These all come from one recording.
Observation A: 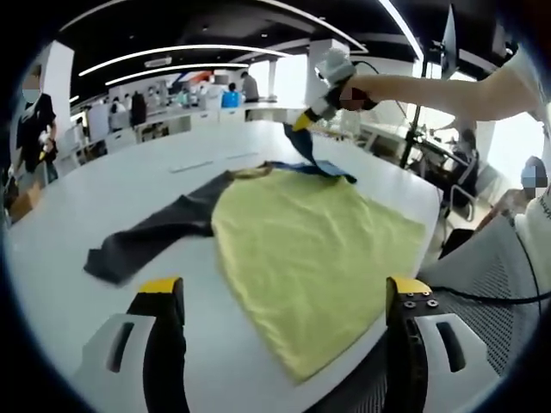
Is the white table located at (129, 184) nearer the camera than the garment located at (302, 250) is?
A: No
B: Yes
A: No
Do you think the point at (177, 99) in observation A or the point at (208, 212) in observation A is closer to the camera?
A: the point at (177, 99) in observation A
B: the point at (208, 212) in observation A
B: the point at (208, 212) in observation A
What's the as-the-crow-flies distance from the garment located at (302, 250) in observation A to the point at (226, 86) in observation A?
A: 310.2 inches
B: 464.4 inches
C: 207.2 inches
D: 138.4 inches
C: 207.2 inches
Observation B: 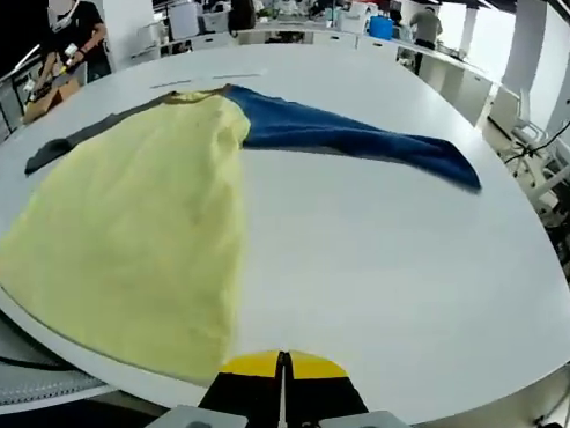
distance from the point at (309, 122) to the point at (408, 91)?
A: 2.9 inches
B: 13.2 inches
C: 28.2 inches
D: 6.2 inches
B: 13.2 inches
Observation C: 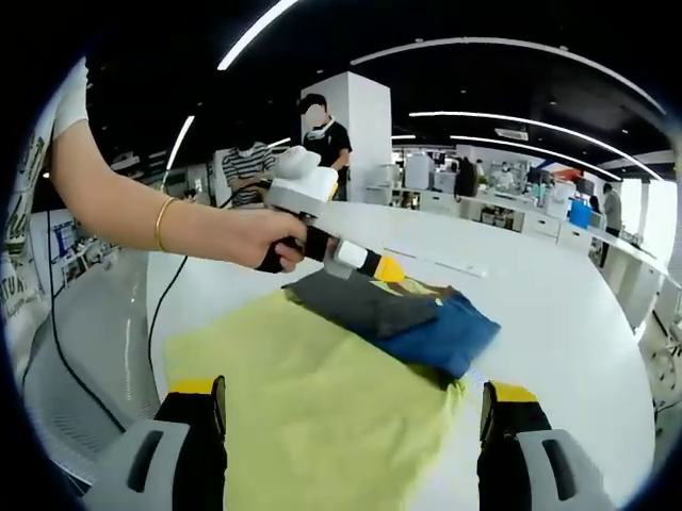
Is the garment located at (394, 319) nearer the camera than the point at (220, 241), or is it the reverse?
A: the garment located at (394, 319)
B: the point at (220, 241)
B: the point at (220, 241)
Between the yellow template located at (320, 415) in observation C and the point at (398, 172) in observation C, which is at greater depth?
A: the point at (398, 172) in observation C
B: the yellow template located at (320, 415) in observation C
A: the point at (398, 172) in observation C
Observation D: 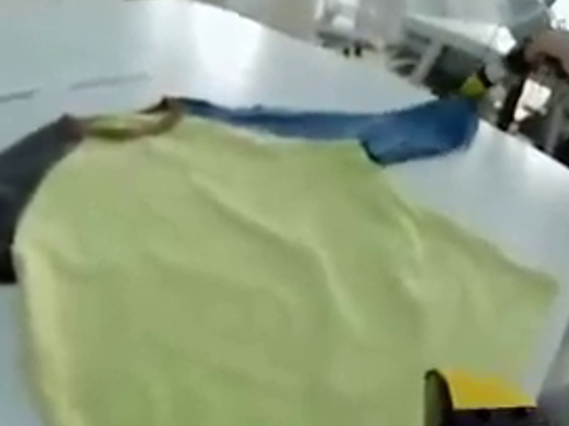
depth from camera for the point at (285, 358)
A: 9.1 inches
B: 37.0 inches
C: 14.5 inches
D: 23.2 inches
A: 9.1 inches
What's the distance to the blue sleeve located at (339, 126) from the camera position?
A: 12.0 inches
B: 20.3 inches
B: 20.3 inches
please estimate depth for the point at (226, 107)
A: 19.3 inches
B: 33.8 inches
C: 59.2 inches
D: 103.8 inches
A: 19.3 inches
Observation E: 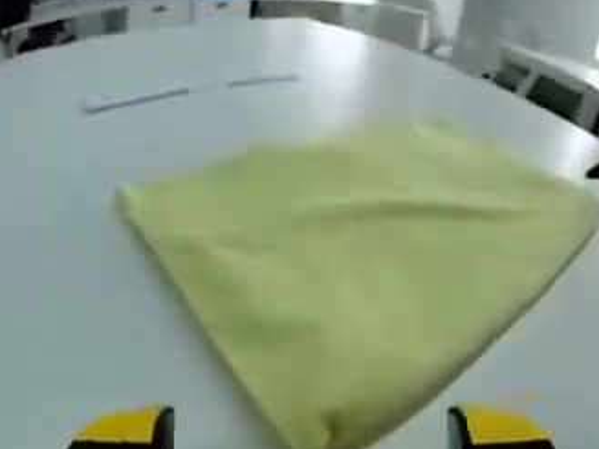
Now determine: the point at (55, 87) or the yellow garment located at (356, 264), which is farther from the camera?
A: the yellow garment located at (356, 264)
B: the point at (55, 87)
B: the point at (55, 87)
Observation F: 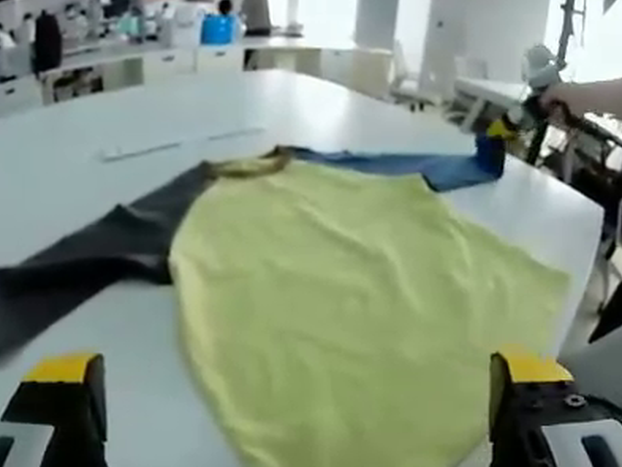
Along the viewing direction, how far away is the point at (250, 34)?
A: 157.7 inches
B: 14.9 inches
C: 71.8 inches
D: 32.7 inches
A: 157.7 inches
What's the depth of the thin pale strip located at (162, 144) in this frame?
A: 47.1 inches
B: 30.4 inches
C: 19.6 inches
C: 19.6 inches
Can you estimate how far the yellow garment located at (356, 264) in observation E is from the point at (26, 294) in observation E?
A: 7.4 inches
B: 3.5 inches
A: 7.4 inches
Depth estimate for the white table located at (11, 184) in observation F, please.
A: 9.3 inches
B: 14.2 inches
B: 14.2 inches
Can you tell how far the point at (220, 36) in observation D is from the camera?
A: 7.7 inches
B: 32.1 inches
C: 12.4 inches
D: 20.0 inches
B: 32.1 inches
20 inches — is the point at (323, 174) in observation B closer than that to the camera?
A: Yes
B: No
A: Yes
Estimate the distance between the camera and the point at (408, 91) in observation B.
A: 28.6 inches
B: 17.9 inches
B: 17.9 inches
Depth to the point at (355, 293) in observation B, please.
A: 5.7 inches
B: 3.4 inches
A: 5.7 inches
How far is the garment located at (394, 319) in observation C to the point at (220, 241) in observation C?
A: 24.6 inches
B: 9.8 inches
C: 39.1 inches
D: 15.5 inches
B: 9.8 inches
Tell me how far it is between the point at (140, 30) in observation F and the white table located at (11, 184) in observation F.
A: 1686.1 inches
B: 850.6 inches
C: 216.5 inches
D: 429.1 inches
C: 216.5 inches
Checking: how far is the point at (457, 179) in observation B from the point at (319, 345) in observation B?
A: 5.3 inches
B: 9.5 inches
B: 9.5 inches
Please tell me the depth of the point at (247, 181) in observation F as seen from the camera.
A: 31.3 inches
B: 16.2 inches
B: 16.2 inches
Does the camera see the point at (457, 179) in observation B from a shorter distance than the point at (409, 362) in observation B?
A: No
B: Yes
A: No
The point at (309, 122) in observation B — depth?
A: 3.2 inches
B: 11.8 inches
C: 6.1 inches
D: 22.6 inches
B: 11.8 inches
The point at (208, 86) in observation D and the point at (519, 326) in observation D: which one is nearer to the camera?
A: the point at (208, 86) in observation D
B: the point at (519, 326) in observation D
B: the point at (519, 326) in observation D
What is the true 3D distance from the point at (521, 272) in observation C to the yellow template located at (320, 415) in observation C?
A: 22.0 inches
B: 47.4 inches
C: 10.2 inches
A: 22.0 inches
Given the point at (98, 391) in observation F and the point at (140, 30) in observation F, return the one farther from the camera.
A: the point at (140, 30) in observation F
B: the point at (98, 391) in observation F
A: the point at (140, 30) in observation F
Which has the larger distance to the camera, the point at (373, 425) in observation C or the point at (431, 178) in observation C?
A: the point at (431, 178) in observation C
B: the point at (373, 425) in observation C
A: the point at (431, 178) in observation C
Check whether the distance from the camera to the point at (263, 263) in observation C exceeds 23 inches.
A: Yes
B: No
B: No
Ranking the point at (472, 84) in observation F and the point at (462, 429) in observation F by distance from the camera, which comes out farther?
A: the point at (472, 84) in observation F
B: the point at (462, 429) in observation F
A: the point at (472, 84) in observation F
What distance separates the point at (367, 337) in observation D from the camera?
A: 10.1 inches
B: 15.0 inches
A: 10.1 inches
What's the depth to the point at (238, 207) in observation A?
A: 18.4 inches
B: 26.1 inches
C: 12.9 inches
C: 12.9 inches
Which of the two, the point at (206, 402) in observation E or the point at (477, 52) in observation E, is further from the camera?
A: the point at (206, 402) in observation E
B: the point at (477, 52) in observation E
B: the point at (477, 52) in observation E
